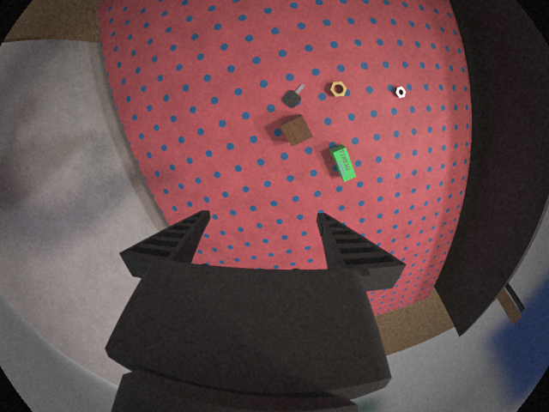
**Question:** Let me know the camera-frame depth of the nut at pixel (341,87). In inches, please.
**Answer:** 11.1 inches

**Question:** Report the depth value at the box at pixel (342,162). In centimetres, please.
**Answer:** 33.1 centimetres

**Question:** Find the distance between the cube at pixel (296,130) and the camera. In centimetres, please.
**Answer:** 29.7 centimetres

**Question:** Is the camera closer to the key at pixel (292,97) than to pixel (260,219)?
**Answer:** yep

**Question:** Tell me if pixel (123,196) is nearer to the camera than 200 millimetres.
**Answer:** nope

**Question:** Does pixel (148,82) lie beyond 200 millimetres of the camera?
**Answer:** yep

